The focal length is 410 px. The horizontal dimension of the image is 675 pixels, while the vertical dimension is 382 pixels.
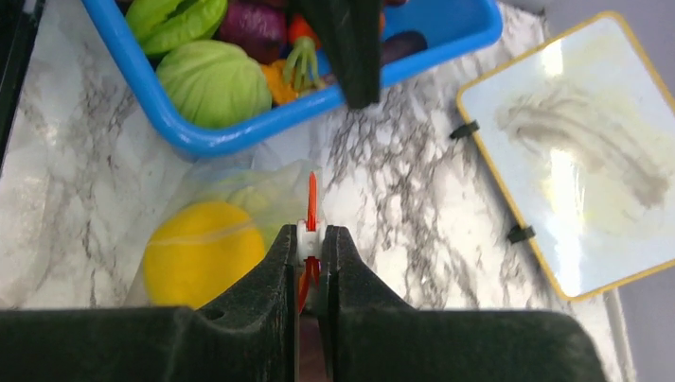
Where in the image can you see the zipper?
(312, 197)

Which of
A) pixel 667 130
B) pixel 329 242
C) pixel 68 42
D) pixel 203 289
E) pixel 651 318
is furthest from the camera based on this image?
pixel 651 318

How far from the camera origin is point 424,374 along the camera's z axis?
0.031 meters

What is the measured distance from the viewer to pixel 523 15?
0.699 meters

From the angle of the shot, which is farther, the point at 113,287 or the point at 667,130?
the point at 667,130

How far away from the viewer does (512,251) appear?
52.6 centimetres

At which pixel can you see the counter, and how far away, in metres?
[386,170], 0.481 metres

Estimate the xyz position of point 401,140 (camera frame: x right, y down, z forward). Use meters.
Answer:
(0.079, -0.062, 0.503)

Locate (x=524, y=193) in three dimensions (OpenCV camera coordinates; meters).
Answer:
(0.232, 0.003, 0.507)

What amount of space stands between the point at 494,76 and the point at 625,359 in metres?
0.425

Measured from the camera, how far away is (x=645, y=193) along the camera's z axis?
0.474m

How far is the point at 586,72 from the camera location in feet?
1.599

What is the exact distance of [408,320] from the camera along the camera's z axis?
0.033 m

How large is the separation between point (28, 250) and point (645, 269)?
0.619 meters

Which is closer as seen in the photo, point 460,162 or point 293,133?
point 293,133

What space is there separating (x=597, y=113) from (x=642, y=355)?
34.9cm

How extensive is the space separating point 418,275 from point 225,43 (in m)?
0.315

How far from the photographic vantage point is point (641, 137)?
18.63 inches

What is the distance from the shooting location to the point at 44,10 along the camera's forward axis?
0.371m
